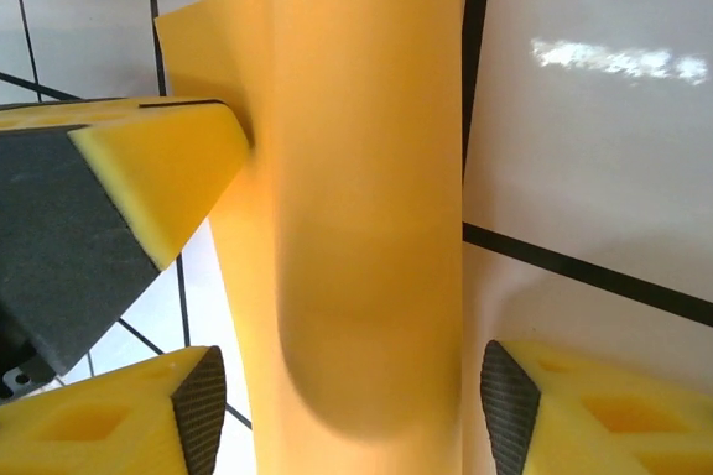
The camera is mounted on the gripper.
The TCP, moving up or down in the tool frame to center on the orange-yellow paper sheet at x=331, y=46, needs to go 6 cm up.
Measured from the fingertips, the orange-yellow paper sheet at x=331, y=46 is 6 cm away.
